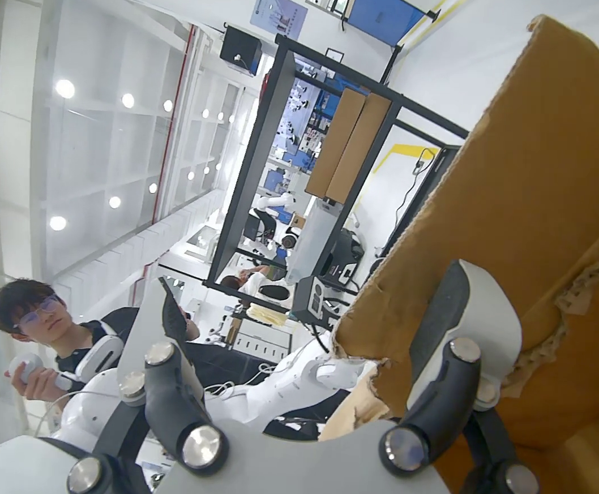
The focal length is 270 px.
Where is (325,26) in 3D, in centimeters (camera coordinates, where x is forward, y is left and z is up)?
(358.8, -33.5, 291.2)

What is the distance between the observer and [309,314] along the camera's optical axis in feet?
1.245

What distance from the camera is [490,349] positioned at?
7.4cm

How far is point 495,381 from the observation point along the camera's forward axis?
0.245ft

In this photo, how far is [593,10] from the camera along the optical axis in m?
0.997

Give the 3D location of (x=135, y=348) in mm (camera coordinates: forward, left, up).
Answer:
(90, 53, -33)

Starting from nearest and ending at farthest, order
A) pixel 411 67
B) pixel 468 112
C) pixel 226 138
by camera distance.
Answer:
pixel 468 112 → pixel 411 67 → pixel 226 138

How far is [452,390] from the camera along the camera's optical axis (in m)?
0.066

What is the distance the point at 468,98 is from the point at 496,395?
7.338 feet

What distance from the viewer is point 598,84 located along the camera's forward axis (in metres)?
0.088

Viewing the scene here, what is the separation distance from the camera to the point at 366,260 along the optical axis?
220.4 centimetres

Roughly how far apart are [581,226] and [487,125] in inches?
2.57

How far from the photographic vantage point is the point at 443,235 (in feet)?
0.381

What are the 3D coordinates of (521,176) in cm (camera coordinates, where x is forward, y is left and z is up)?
(10.4, -9.0, 2.8)

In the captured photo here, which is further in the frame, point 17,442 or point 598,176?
point 17,442

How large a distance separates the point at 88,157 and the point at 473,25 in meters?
4.801

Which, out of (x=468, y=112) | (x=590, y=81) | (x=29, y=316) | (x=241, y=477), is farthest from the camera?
(x=468, y=112)

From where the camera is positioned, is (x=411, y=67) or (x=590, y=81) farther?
(x=411, y=67)

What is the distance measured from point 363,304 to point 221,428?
8.7cm

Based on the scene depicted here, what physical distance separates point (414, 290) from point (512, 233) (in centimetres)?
5.0

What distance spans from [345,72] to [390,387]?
0.721 m

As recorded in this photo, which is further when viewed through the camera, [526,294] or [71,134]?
[71,134]

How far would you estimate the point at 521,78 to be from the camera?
92mm
